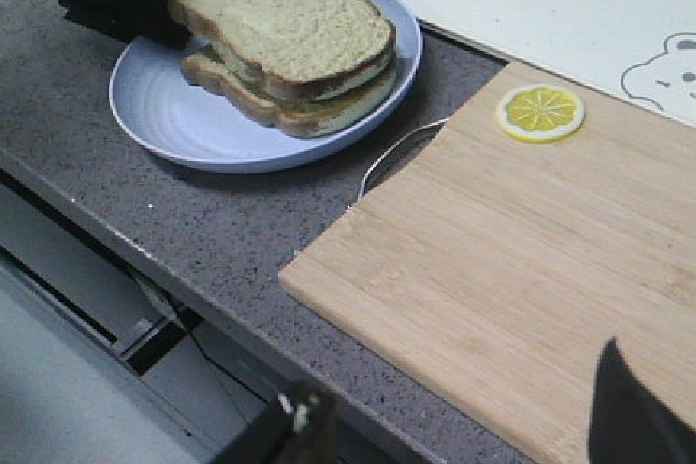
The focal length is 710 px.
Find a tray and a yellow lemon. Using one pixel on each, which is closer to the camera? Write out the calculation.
Tray: at (637, 13), depth: about 56.6 cm
Yellow lemon: at (540, 112), depth: about 47.2 cm
Comparison: 47.2 < 56.6
Closer to the camera: yellow lemon
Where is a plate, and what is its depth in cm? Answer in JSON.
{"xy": [192, 126], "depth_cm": 51.4}
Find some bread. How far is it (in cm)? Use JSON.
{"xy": [289, 25], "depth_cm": 49.4}
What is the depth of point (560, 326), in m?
0.366
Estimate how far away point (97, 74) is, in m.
0.572
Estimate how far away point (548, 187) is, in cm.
43.1
